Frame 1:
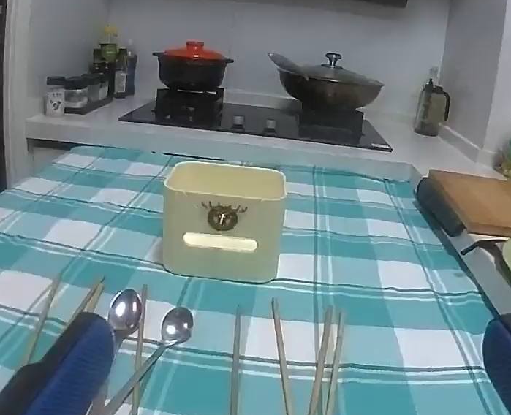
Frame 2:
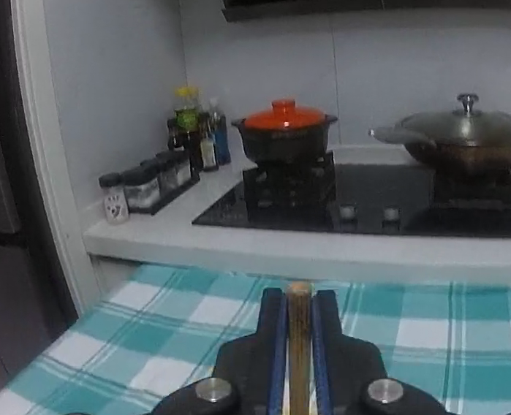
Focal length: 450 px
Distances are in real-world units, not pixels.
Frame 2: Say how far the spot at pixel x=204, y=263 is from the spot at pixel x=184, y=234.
roughly 8.6 cm
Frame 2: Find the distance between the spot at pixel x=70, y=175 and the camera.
roughly 93.8 cm
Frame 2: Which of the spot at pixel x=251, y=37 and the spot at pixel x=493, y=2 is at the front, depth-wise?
the spot at pixel x=493, y=2
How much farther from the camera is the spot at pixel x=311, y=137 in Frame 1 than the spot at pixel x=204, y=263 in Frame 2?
31.1 cm
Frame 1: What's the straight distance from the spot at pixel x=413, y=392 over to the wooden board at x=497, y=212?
roughly 44.4 cm
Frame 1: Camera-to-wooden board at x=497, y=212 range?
roughly 72.1 cm
